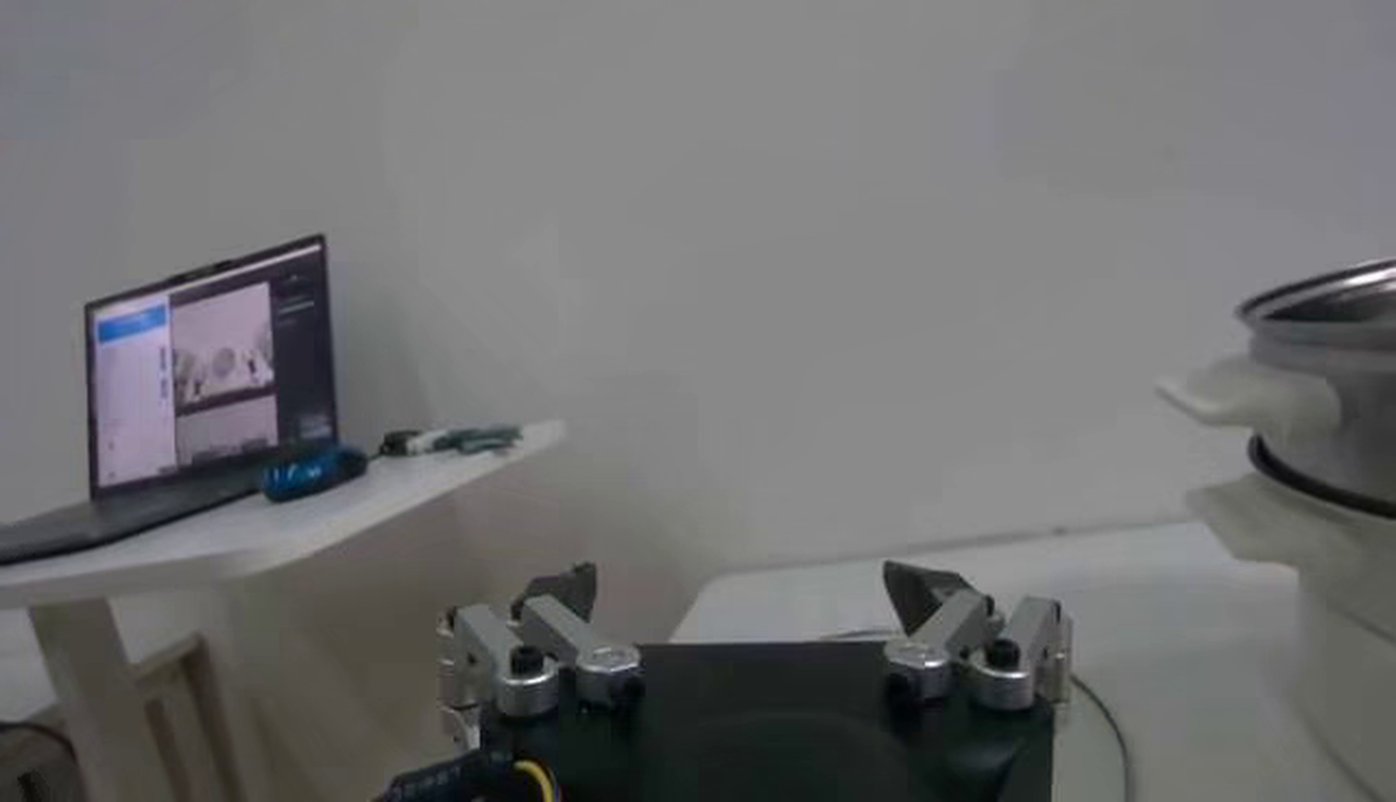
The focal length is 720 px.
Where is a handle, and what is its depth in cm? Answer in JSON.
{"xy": [1257, 397], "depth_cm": 28.8}
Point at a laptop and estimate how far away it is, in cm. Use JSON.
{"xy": [210, 354], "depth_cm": 73.3}
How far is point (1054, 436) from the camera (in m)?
0.66
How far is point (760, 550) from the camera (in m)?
0.75
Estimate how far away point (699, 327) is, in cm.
71.9
